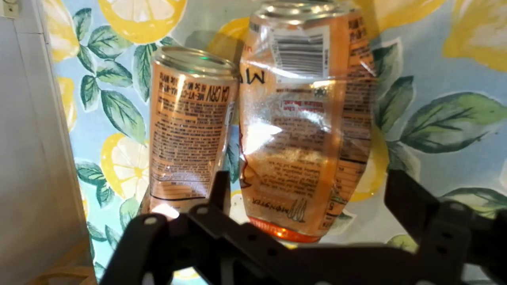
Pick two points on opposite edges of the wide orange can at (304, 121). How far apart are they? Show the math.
True size ≈ 8.0 cm
Endpoints: (239, 121), (372, 121)
Size in the image = 372 - 239 = 133 px
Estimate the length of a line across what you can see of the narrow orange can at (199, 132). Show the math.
True size ≈ 4.9 cm
Endpoints: (149, 129), (227, 134)
Size in the image = √((227 - 149)² + (134 - 129)²) = 78 px
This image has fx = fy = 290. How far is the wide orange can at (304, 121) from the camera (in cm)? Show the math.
Depth = focal length · true size / size in the image = 290 · 8.0 / 133 = 17.4 cm
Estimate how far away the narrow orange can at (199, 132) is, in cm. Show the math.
Depth = focal length · true size / size in the image = 290 · 4.9 / 78 = 18.2 cm
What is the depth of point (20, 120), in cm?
118.2
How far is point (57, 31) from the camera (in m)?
0.245
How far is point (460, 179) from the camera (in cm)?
18.5
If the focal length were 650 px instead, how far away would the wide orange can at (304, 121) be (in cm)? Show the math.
Depth = focal length · true size / size in the image = 650 · 8.0 / 133 = 39.1 cm
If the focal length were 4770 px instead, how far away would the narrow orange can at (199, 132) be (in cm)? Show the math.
Depth = focal length · true size / size in the image = 4770 · 4.9 / 78 = 299.7 cm
